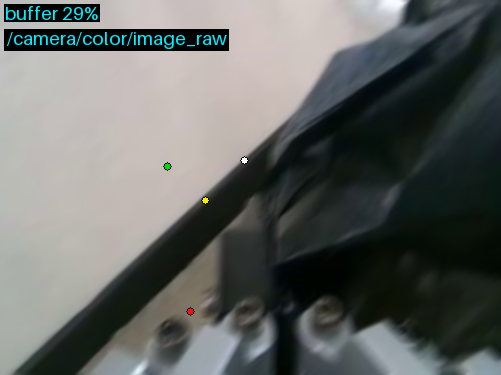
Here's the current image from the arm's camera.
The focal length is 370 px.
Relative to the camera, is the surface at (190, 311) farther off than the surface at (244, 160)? Nope.
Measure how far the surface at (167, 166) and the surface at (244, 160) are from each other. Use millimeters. 129
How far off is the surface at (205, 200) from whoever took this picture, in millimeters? 506
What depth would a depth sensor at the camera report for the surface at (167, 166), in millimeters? 455
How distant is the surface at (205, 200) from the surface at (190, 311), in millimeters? 119
